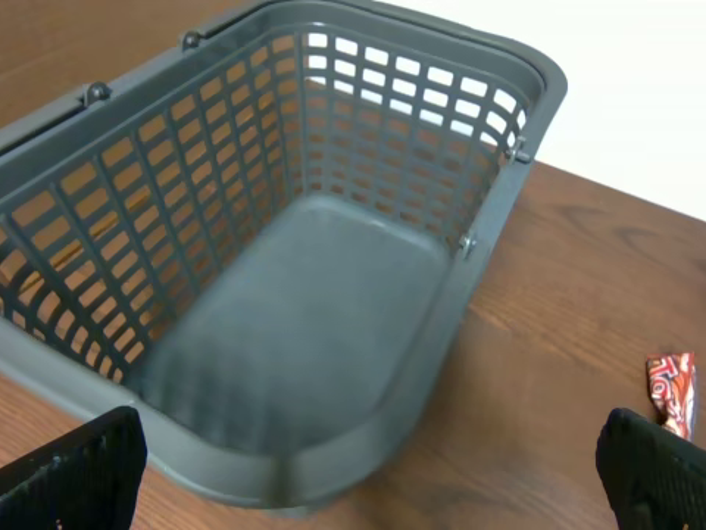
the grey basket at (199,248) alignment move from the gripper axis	left by 17.9 cm, down by 13.3 cm
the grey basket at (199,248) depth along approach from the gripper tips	38.9 cm
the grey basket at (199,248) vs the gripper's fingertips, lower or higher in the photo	higher
